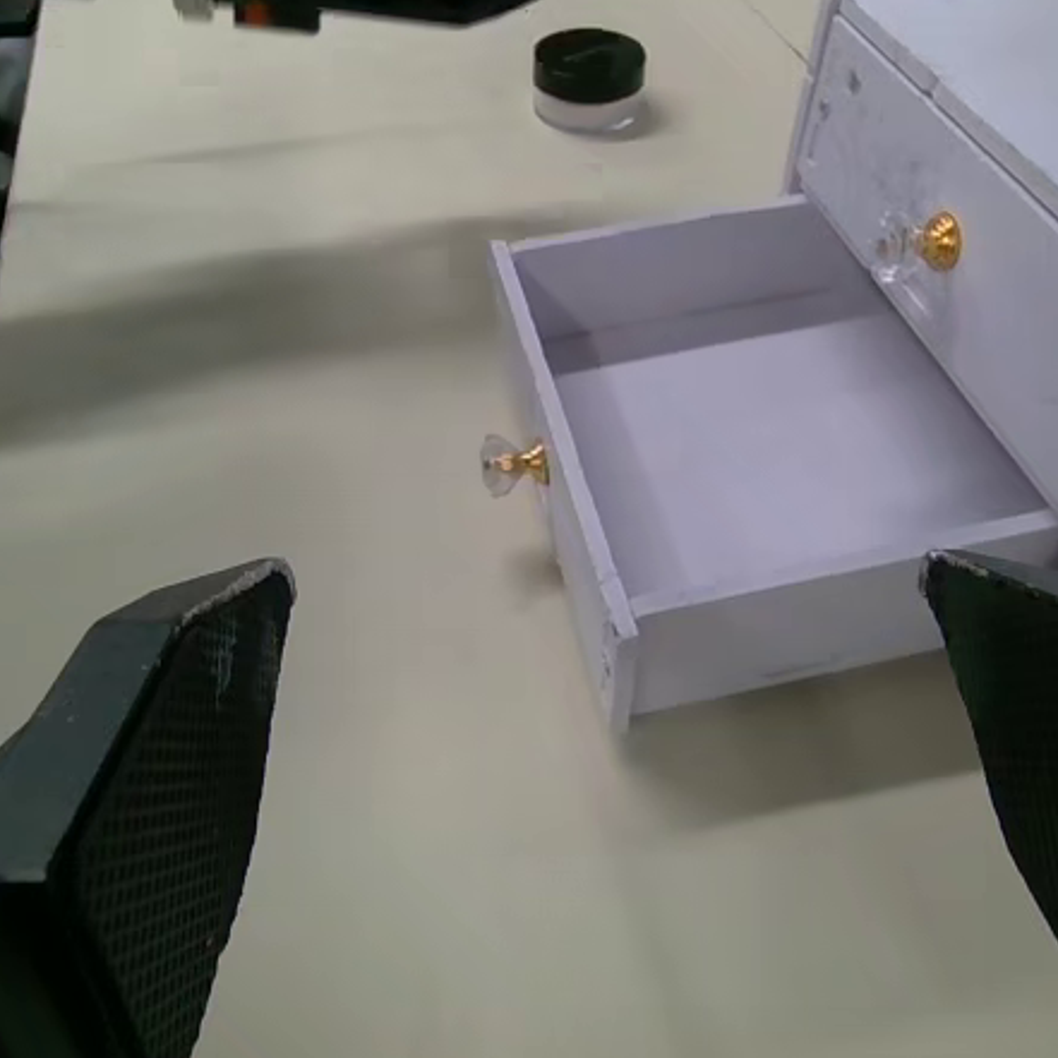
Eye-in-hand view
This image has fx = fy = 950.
**Question:** Scanning the picture right to left like Arabic text, which would you reach first, the gold knob or the round compact?
**Answer:** the gold knob

**Question:** If you stood facing the lens, would the gold knob be on your right compared to the round compact?
**Answer:** no

**Question:** Would the gold knob need a longer hook than the round compact to pull it in to the camera?
**Answer:** no

**Question:** Taking the top-left corner as the origin, which would have the minimum y pixel coordinate, the gold knob or the round compact?
**Answer:** the round compact

